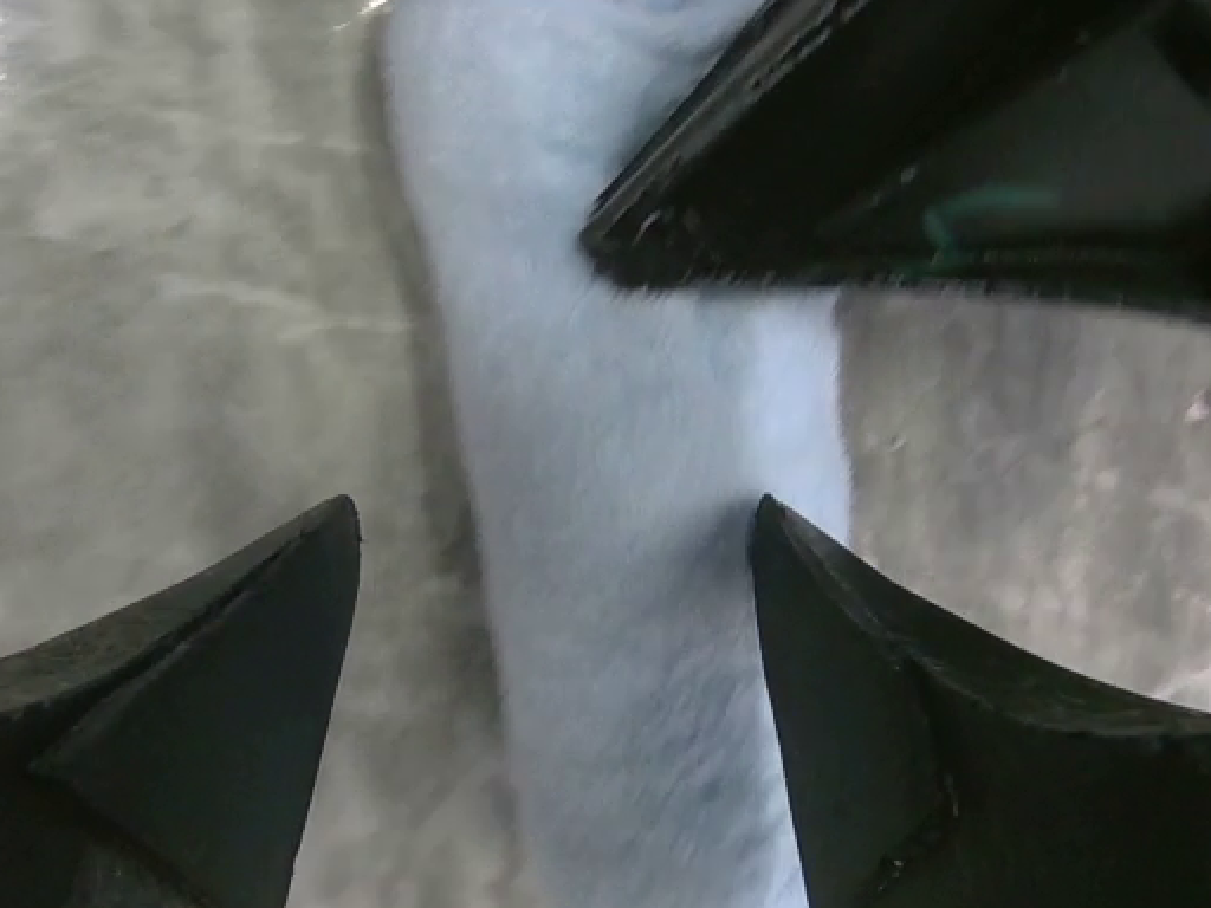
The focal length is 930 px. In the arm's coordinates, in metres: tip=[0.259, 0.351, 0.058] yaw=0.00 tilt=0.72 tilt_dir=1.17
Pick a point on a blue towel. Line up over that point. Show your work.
Blue towel: at (625, 424)
Spot straight below the gripper: (541, 513)
Gap right in the image ≈ 0.013 m
Gap up in the image ≈ 0.015 m
Image right, in the arm's axes = (cos(yaw), sin(yaw)) = (cos(0.00), sin(0.00)) = (1.000, 0.000)
Image up, in the arm's axes = (-sin(yaw), cos(yaw)) = (0.000, 1.000)
Move = gap right · image right + gap up · image up = 0.013 · (1.000, 0.000) + 0.015 · (0.000, 1.000) = (0.013, 0.015) m
New position = tip + move = (0.259, 0.351) + (0.013, 0.015) = (0.272, 0.366) m
Distance to move = √(0.013² + 0.015²) = 0.01985 m
Lined up before the move (within 0.02 m)? 0.01985 < 0.02, so yes
